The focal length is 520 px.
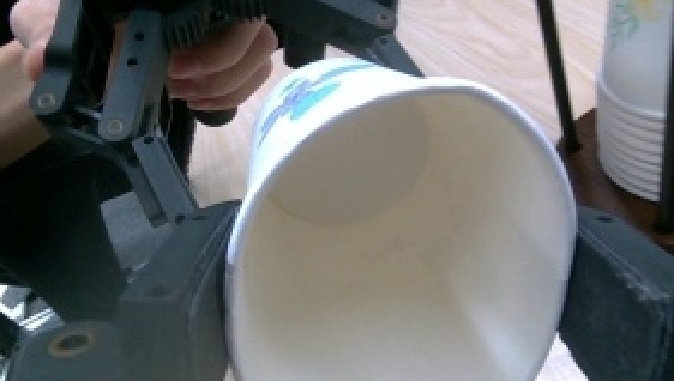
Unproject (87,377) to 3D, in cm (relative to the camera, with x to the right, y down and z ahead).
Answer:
(-2.8, 2.1, 5.8)

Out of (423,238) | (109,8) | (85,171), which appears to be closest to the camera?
(423,238)

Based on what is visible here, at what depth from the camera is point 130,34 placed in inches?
6.59

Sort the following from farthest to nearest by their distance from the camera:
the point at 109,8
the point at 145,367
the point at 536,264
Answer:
the point at 109,8 > the point at 536,264 > the point at 145,367

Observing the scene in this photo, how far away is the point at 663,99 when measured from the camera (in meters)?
0.182

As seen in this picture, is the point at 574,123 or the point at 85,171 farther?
the point at 85,171

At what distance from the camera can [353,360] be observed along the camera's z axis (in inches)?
4.07

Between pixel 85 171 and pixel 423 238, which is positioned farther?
pixel 85 171

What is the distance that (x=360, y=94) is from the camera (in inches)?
3.06

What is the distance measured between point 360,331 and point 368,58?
0.106 m

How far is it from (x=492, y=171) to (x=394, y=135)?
0.040m

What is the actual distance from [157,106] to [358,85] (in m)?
0.105

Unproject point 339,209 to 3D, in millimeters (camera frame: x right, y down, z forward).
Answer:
(1, 6, 156)

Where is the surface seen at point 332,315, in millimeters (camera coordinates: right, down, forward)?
(-1, 28, 117)

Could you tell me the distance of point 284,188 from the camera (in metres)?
0.150

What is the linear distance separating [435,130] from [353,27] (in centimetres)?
6.8

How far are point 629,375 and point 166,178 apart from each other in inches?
4.70

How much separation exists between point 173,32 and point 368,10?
0.217 ft

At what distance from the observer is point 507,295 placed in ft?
0.330

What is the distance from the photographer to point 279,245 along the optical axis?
0.438 ft

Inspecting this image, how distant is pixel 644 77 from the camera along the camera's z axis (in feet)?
0.607

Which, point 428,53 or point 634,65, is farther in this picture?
point 428,53

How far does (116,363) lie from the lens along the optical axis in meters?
0.060
